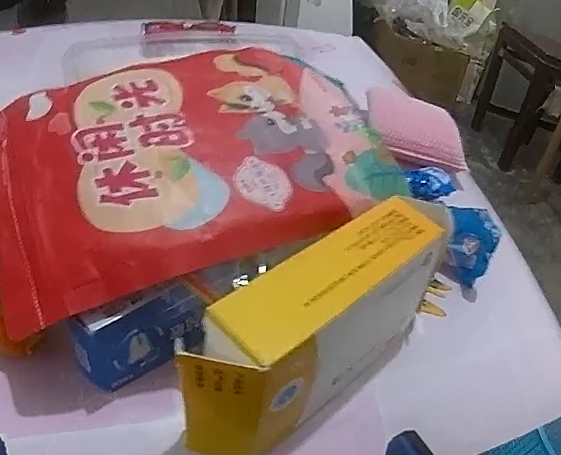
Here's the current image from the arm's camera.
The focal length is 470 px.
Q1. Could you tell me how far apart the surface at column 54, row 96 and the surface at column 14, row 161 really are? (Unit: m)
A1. Close to 0.042 metres.

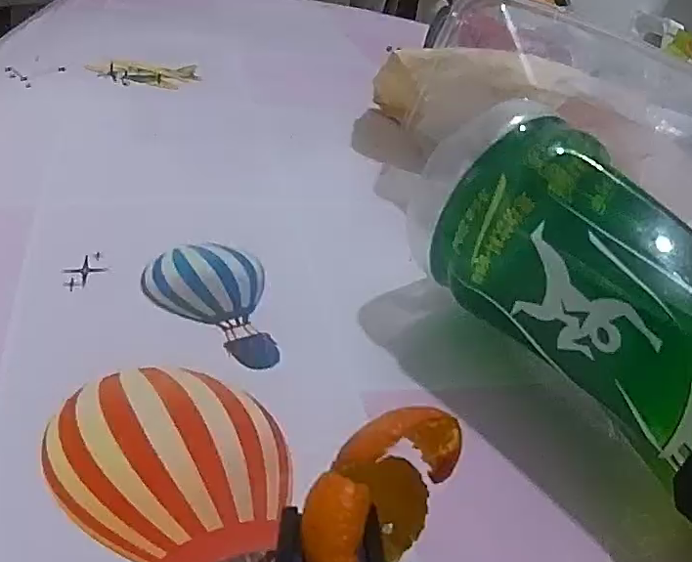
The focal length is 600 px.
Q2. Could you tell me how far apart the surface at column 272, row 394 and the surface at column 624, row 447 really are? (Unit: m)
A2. Close to 0.116 metres.

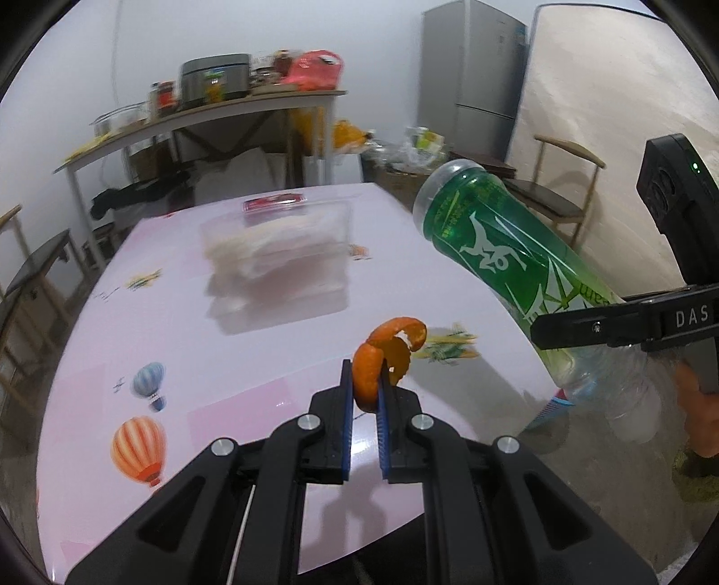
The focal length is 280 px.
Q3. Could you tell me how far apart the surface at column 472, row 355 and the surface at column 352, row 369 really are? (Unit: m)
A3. Close to 0.179 metres.

